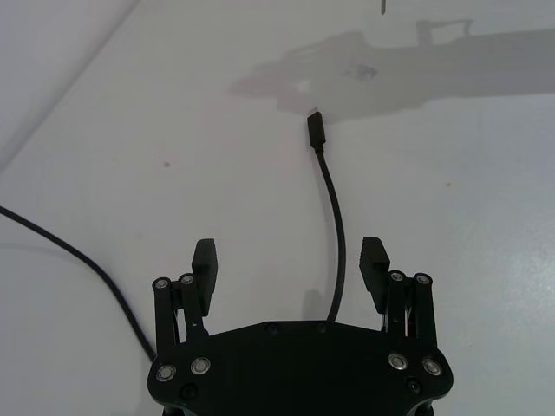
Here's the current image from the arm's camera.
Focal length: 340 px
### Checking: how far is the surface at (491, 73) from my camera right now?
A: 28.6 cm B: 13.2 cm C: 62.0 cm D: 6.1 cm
A

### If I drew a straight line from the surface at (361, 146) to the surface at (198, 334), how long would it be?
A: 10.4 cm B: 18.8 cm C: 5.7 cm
B

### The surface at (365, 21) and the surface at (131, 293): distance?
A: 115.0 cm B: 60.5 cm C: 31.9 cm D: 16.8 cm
C

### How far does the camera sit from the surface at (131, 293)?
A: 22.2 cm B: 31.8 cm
A

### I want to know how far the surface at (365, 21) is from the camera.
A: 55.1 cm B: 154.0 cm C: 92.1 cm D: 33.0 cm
D

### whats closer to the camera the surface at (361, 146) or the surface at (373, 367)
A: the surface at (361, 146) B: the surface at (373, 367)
B

